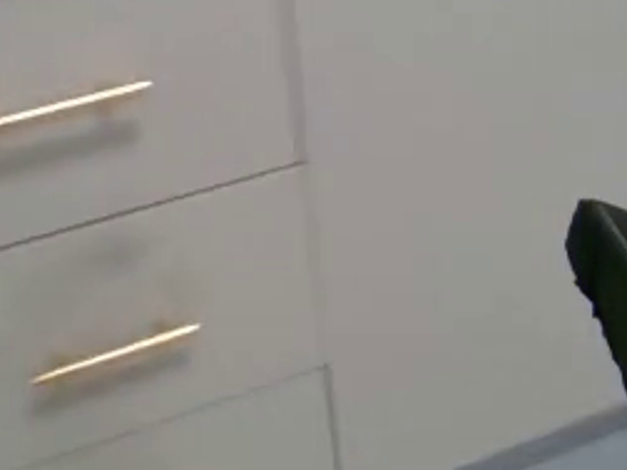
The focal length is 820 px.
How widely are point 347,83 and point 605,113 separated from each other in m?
0.282

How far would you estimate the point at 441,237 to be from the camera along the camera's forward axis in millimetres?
792

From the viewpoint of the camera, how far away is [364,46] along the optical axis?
0.670 m

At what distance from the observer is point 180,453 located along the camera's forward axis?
0.762 metres

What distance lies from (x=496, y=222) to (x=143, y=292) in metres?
0.351

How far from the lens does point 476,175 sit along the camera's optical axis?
778mm

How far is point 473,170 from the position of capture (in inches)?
30.46

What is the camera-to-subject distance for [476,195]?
78.8 cm

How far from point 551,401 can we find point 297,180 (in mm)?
460

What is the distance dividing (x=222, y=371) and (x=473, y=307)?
27.1 cm

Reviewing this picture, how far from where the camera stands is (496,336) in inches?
34.69

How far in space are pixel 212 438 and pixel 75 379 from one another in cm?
15.9

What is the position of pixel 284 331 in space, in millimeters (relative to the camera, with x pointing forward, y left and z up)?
(756, 28, -91)

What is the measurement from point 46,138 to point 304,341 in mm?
316

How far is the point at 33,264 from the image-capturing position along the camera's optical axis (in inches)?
24.49

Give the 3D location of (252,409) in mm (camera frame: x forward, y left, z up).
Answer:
(776, 59, -168)

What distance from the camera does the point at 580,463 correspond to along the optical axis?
3.507 ft

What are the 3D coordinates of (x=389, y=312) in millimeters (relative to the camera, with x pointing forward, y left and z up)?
(801, -71, -76)
